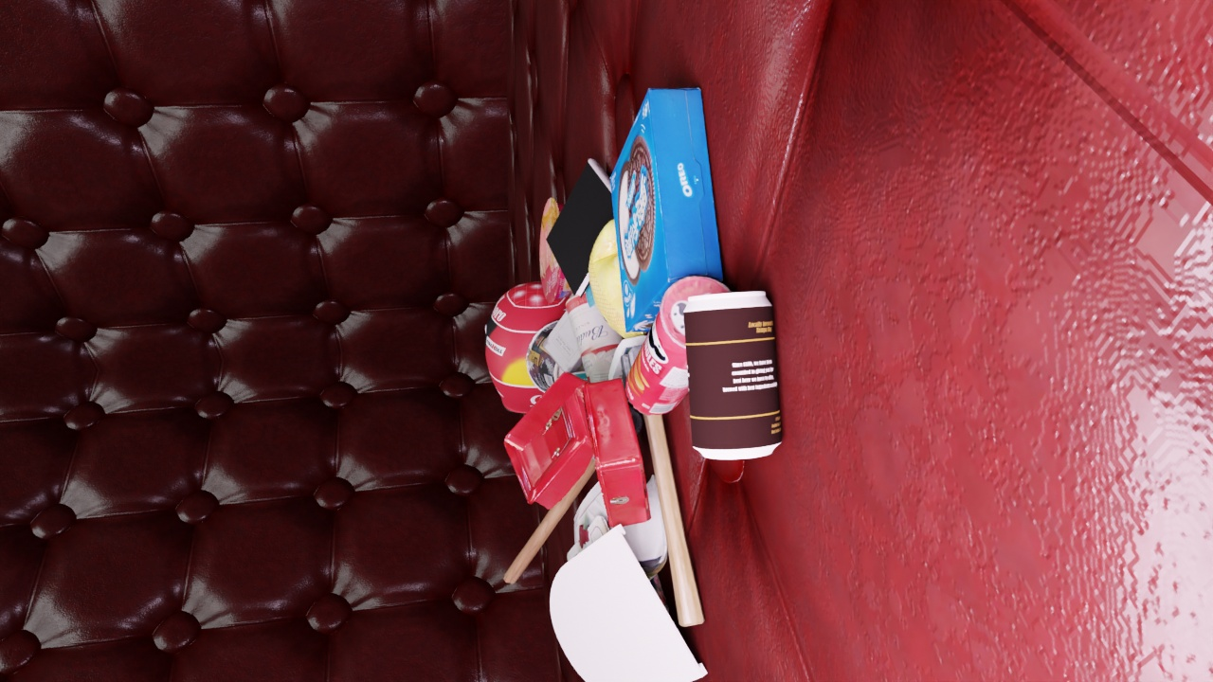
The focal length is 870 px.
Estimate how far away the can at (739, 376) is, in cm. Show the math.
Edges: (727, 292), (738, 460)
True size across the view ~ 13.5 cm
Size in pixels = sqrt((738 - 727)**2 + (460 - 292)**2) = 168 px
Distance = focal length * true size / size in pixels = 870 * 13.5 / 168 = 69.9 cm
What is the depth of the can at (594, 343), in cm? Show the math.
Edges: (582, 294), (609, 380)
True size across the view ~ 12.9 cm
Size in pixels = sqrt((609 - 582)**2 + (380 - 294)**2) = 90 px
Distance = focal length * true size / size in pixels = 870 * 12.9 / 90 = 124.7 cm
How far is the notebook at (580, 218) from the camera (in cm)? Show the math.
Edges: (592, 159), (572, 292)
True size across the view ~ 19.9 cm
Size in pixels = sqrt((592 - 572)**2 + (292 - 159)**2) = 134 px
Distance = focal length * true size / size in pixels = 870 * 19.9 / 134 = 129.2 cm
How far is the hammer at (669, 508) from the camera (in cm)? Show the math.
Edges: (649, 414), (692, 627)
True size across the view ~ 25.4 cm
Size in pixels = sqrt((692 - 649)**2 + (627 - 414)**2) = 217 px
Distance = focal length * true size / size in pixels = 870 * 25.4 / 217 = 101.8 cm
